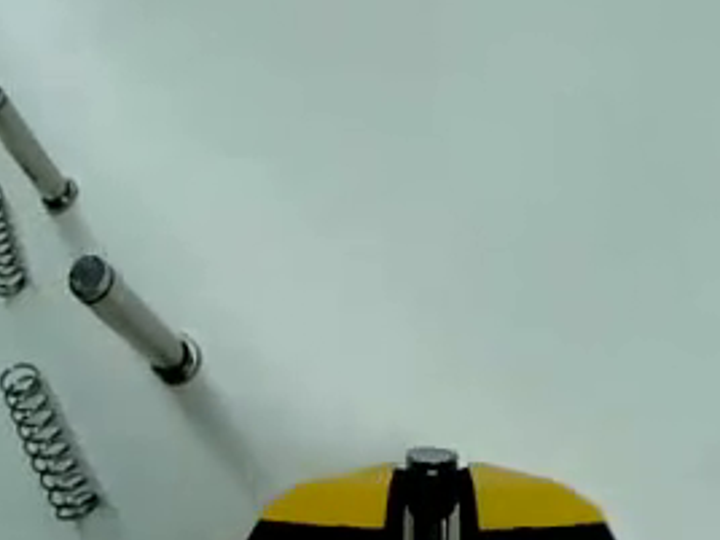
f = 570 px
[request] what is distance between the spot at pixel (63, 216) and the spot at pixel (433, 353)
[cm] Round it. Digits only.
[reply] 15
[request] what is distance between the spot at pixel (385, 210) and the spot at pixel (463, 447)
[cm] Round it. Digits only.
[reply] 8
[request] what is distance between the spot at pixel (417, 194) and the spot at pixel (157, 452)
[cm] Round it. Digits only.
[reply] 12
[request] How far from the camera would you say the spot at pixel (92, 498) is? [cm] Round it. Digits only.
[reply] 15
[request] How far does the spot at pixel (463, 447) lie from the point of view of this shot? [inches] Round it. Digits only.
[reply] 6
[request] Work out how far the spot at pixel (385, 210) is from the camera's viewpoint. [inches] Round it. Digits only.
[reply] 8
